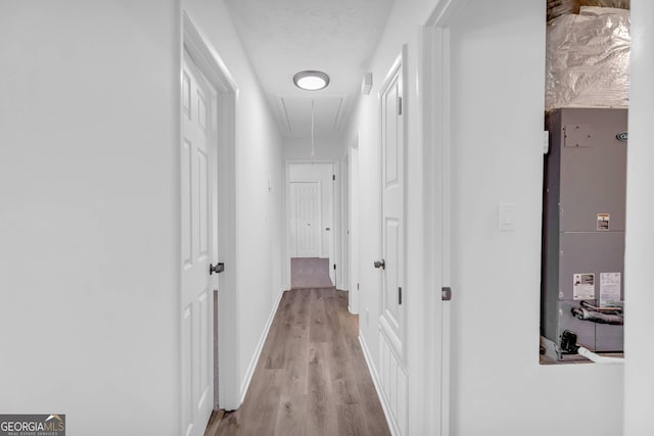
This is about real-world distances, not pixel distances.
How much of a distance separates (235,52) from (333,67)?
2.95ft

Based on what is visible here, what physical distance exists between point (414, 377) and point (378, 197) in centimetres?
114

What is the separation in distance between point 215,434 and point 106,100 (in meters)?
1.76

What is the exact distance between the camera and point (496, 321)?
140 cm

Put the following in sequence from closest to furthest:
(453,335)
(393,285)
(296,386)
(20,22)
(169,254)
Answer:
(20,22)
(169,254)
(453,335)
(393,285)
(296,386)

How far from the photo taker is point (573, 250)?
1.48 metres

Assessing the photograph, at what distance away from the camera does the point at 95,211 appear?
81cm

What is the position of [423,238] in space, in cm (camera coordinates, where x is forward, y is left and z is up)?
(131, -39, -8)

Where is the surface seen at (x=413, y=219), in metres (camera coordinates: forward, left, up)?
(1.45, -0.38, 0.00)

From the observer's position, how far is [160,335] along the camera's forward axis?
1.12 metres

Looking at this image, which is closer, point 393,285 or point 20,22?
point 20,22

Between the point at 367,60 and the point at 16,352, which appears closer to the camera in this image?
the point at 16,352

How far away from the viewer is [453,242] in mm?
1363

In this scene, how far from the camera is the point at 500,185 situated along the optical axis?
1387 mm

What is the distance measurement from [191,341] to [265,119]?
232 centimetres

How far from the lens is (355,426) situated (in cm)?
186

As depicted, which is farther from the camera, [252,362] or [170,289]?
[252,362]

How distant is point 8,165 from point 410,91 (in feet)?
4.55

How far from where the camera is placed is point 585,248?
148 centimetres

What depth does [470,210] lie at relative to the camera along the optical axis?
4.50 feet

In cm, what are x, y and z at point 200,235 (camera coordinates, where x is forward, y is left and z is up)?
(169, 65, -9)

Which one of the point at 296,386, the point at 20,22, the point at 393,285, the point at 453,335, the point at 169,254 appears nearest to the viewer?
the point at 20,22

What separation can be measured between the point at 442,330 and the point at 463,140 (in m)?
0.79
